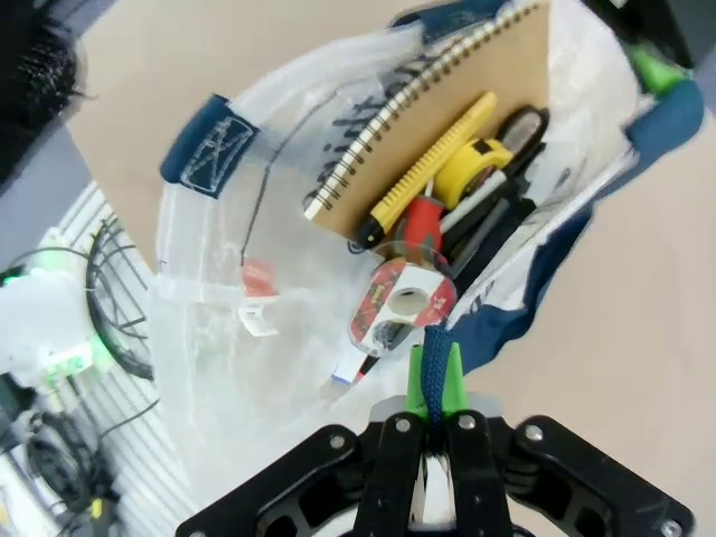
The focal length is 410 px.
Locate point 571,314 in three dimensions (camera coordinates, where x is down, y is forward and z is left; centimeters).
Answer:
(3.3, 35.3, -21.0)

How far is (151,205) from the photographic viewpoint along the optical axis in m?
0.376

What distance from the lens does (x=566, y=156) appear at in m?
0.345

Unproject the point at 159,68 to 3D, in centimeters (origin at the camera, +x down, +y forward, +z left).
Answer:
(-23.7, 37.9, 21.6)

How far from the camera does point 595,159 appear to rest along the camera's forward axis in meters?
0.343

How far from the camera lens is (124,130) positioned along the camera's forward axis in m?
0.378

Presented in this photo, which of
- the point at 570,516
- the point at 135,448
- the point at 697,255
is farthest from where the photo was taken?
the point at 135,448

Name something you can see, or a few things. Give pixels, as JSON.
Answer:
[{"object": "red-and-white roll", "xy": [403, 295]}, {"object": "yellow cutter", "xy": [431, 168]}, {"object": "spiral notebook", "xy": [448, 112]}, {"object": "yellow tape measure", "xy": [483, 168]}, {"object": "navy strap handle", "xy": [442, 352]}]

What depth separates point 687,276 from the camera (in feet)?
1.115

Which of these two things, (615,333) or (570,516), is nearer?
(570,516)

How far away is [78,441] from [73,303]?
0.684 ft

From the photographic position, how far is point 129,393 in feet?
1.597

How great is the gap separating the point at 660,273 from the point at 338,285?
1.103 feet

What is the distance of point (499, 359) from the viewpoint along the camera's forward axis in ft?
1.177

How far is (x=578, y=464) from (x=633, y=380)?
1.190 ft

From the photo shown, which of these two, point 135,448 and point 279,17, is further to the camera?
point 135,448

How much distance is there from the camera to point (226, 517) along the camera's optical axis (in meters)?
0.076

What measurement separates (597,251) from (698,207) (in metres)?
0.161
